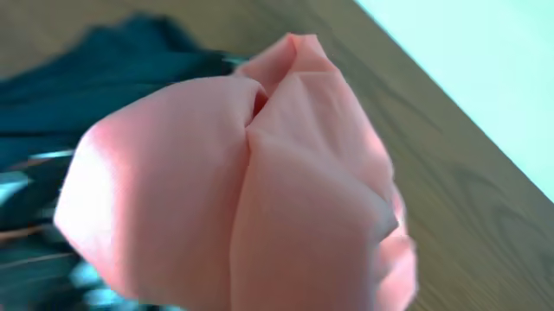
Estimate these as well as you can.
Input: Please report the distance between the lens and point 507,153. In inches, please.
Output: 17.6 in
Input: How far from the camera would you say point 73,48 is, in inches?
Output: 10.5 in
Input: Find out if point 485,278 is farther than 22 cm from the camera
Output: yes
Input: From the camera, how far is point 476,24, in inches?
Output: 13.7 in
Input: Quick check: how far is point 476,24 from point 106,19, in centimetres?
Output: 42.9 cm
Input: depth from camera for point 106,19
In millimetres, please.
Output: 285 mm
